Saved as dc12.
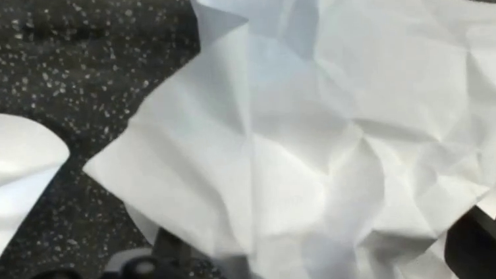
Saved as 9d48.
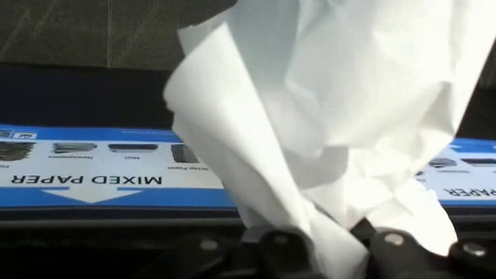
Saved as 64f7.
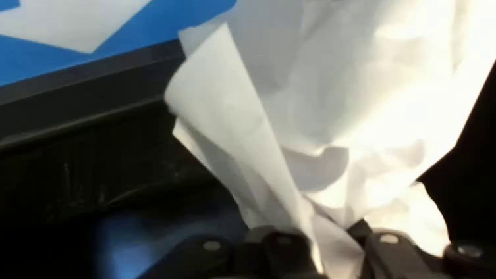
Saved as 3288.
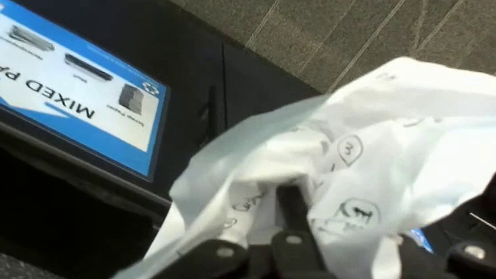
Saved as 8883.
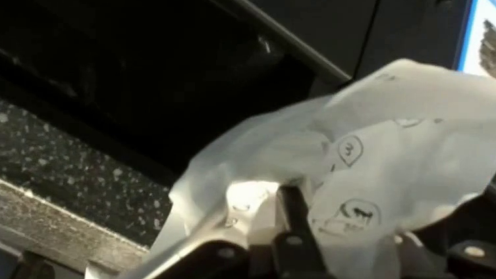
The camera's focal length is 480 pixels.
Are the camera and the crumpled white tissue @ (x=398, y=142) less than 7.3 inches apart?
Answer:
yes
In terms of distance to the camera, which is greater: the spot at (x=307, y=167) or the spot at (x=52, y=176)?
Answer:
The spot at (x=52, y=176) is the more distant one.
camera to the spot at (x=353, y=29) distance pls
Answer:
I'd say 14.7 inches.
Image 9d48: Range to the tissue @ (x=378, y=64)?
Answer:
It's roughly 5.0 inches from the lens.
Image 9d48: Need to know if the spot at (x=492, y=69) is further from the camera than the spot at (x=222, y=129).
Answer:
yes
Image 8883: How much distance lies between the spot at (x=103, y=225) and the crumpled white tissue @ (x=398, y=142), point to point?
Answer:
My estimate is 5.9 inches.
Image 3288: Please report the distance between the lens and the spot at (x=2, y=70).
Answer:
Around 18.1 inches.
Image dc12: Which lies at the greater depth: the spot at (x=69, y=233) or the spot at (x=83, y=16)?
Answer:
the spot at (x=69, y=233)
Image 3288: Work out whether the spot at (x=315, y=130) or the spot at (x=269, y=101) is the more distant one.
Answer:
The spot at (x=269, y=101) is further.
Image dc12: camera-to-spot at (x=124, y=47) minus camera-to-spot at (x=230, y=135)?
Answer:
2.1 inches farther.
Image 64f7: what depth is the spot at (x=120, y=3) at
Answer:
About 7.7 inches.
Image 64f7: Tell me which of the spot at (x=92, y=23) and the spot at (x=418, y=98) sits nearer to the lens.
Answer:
The spot at (x=418, y=98) is closer.
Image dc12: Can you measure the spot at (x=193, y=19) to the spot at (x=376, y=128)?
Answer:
I'd say 3.2 inches.
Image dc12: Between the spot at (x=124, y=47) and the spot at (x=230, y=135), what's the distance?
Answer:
Around 3.0 inches, point to point.
